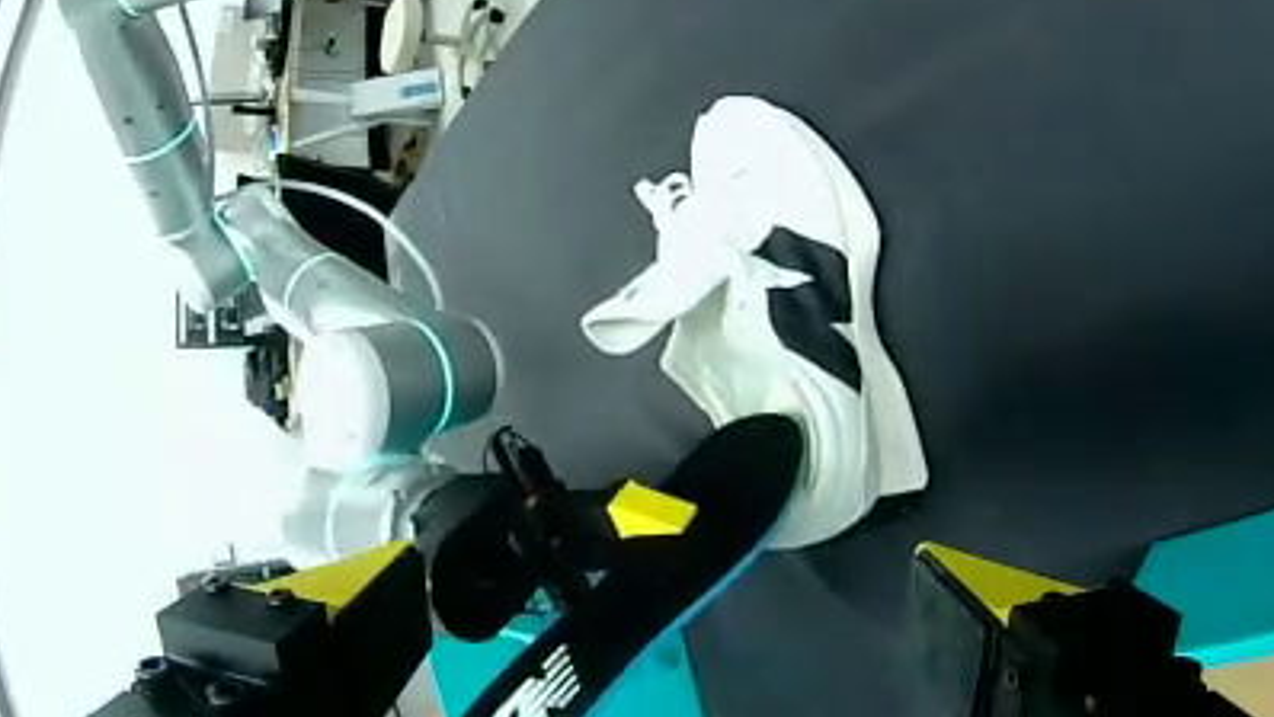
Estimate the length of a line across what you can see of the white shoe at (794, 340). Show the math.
Real size: about 25.0 cm
Edge pixels: (655, 183), (923, 484)
Size in pixels = sqrt((923 - 655)^2 + (484 - 183)^2) = 403 px
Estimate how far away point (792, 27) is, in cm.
45.2
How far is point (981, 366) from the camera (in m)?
0.353
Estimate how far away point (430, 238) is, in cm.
100.3
